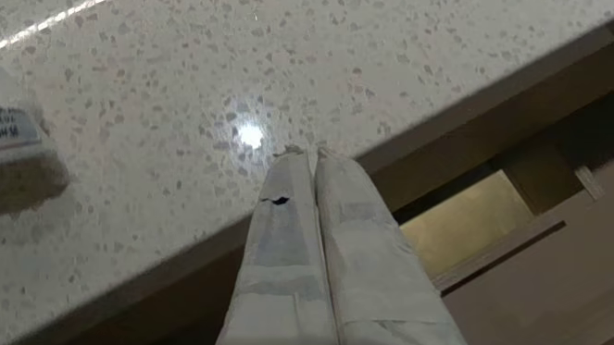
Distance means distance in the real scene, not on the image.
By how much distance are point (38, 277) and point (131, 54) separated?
0.095 metres

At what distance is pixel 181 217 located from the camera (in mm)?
216

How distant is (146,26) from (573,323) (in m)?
0.741

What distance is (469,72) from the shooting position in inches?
9.66

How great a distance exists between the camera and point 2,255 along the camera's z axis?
0.206m

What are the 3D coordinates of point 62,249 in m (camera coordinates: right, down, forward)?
(-0.090, 0.028, 0.209)

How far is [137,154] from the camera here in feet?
0.732

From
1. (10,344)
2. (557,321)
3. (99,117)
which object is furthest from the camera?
(557,321)

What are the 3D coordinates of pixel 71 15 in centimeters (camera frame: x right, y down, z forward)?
(-9.9, -6.5, 24.2)

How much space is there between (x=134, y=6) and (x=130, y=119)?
52 millimetres

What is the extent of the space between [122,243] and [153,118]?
0.166 feet

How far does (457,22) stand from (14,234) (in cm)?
19.3

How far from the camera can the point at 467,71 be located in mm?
245

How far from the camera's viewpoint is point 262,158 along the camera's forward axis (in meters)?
0.226

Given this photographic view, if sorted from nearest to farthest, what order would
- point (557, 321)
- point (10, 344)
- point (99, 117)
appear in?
point (10, 344) < point (99, 117) < point (557, 321)

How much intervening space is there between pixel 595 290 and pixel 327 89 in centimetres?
71.7

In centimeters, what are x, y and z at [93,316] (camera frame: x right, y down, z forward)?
(-8.3, 5.6, 22.1)

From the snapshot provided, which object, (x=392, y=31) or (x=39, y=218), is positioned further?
(x=392, y=31)

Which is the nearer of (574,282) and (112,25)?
(112,25)

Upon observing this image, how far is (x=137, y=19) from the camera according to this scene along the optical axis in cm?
24.3

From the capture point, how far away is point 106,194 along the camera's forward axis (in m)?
0.217

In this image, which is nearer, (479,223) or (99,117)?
(99,117)

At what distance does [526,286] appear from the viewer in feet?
2.657
